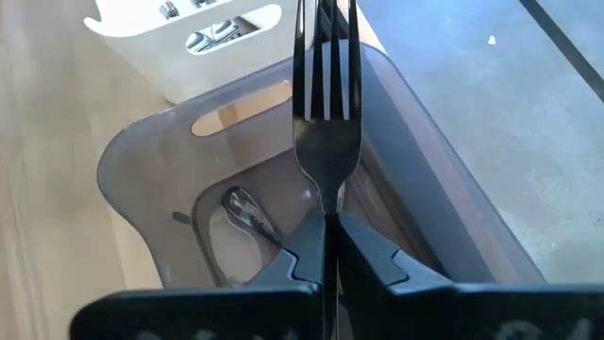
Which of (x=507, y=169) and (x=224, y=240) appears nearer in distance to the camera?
(x=224, y=240)

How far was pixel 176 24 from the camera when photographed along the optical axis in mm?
153

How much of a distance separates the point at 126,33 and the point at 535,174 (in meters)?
0.290

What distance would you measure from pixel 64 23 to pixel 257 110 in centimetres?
17.1

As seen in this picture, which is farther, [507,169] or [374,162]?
[507,169]

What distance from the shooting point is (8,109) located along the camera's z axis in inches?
8.34

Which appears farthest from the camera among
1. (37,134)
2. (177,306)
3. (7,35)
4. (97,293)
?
(7,35)

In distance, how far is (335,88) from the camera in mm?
101

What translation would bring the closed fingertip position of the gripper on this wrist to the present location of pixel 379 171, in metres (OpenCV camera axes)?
(0.035, -0.018, 0.085)

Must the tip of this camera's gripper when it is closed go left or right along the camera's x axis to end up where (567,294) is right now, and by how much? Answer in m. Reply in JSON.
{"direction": "right", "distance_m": 0.020}

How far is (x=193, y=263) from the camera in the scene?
183mm

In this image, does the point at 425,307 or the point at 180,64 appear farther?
the point at 180,64

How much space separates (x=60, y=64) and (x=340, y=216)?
24.9cm

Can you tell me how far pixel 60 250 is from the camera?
0.604 ft

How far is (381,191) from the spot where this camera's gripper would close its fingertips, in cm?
9.5

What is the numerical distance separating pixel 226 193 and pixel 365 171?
9.1cm

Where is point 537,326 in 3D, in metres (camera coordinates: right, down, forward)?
(0.028, 0.019, 0.036)

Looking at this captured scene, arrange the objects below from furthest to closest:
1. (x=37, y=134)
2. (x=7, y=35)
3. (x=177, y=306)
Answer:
(x=7, y=35) → (x=37, y=134) → (x=177, y=306)

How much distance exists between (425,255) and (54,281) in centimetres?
21.9

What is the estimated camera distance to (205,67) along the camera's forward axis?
0.621 feet

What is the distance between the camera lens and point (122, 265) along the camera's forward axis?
182 millimetres

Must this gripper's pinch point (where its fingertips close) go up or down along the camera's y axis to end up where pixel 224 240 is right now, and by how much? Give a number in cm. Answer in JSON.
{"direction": "down", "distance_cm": 2.4}

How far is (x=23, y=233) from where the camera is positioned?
0.613ft

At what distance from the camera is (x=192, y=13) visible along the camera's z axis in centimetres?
15.1

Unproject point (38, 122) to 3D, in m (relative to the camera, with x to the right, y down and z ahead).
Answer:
(-0.186, -0.033, 0.209)

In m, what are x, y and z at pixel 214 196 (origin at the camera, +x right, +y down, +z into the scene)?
(-0.059, 0.017, 0.195)

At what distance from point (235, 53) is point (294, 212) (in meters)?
0.105
